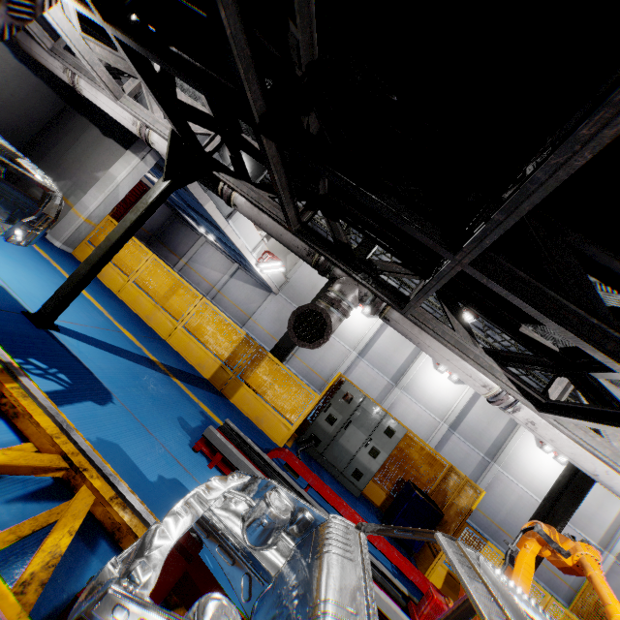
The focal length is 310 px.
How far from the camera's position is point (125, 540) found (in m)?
2.48

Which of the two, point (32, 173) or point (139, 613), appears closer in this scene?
point (139, 613)

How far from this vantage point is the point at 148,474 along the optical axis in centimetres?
350

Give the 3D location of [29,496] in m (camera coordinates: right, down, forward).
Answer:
(-2.16, 1.44, 2.39)

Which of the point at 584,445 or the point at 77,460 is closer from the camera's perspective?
the point at 77,460

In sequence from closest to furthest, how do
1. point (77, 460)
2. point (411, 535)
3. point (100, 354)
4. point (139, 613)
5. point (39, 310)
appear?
point (139, 613) → point (411, 535) → point (77, 460) → point (39, 310) → point (100, 354)

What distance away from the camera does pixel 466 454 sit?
21484mm

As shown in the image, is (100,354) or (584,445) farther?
(100,354)

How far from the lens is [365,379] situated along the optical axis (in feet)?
75.9

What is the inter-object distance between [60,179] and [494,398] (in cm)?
1221

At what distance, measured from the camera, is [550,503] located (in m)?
7.46

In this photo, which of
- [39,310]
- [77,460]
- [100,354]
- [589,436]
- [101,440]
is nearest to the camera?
[77,460]

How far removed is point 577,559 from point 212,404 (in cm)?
609

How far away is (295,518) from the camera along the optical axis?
2.67 m

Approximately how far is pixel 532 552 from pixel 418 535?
2710mm

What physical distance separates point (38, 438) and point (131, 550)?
1.82 m

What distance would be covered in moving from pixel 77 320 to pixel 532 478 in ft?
88.1

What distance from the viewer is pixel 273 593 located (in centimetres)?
218

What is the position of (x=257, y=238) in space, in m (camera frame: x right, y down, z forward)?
(-2.86, -3.86, 16.80)

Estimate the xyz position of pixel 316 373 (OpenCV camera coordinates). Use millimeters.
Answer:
(479, 4826, 23578)

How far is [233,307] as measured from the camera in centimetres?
2548

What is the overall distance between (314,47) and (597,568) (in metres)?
6.05

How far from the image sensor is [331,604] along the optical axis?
167 centimetres
